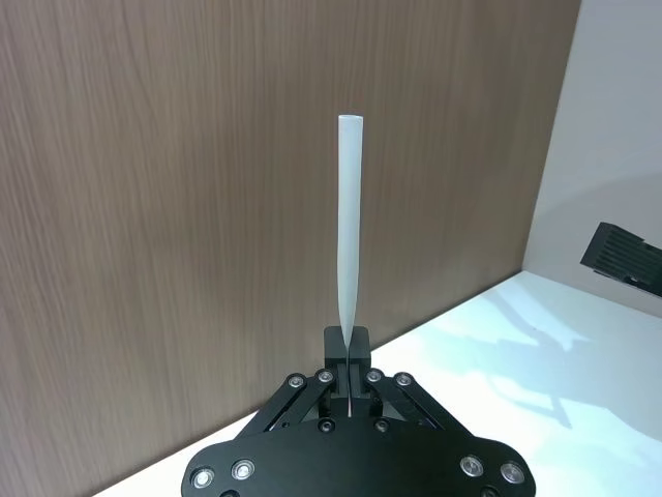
Checking: how far is point (459, 393) from my camera right now? Answer in a sentence. Seen from the camera, point (459, 393) lies at a depth of 46.9 cm.
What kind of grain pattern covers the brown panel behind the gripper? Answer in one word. Woodgrain
Which has the larger depth value, point (258, 221) or point (508, 28)? Answer in a sentence. Of point (258, 221) and point (508, 28), the one sitting further away is point (508, 28).
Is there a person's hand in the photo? No, there is no person's hand in view.
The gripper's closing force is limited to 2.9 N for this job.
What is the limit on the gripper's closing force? 2.9 N
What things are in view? Black gripper, white tube, brown panel, pale wall, white surface, black ridged object
Hey, which is nearer the camera, the straw seen at (349, 223) or the wooden wall seen at (185, 185)? Answer in a sentence. Comparing the straw seen at (349, 223) and the wooden wall seen at (185, 185), the smaller distance from the camera belongs to the straw.
What distance separates point (60, 282) from the camera? Tell me briefly. From the lens, point (60, 282) is about 27.0 cm away.
